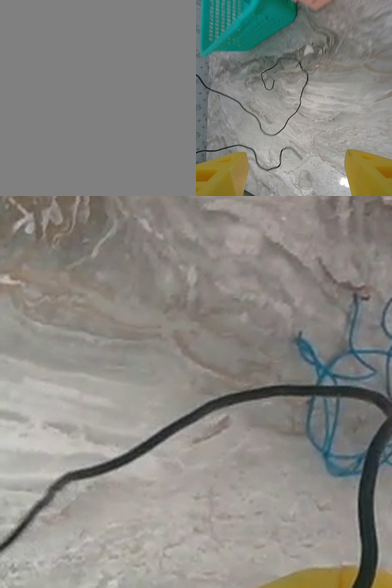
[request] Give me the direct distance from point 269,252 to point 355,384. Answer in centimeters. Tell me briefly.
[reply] The segment joining point 269,252 and point 355,384 has a length of 9.7 centimeters.
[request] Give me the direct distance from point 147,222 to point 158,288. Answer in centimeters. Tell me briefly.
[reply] The segment joining point 147,222 and point 158,288 has a length of 2.9 centimeters.
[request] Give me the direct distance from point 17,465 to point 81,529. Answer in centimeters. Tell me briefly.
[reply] The segment joining point 17,465 and point 81,529 has a length of 3.8 centimeters.
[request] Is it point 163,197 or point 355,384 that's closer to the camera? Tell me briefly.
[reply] Between point 163,197 and point 355,384, the one more in the foreground is point 163,197.
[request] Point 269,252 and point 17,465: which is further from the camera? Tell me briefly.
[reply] Of point 269,252 and point 17,465, the more distant from the viewpoint is point 269,252.
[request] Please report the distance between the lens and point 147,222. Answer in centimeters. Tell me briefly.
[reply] Measured from the camera, point 147,222 is 30.5 centimeters away.
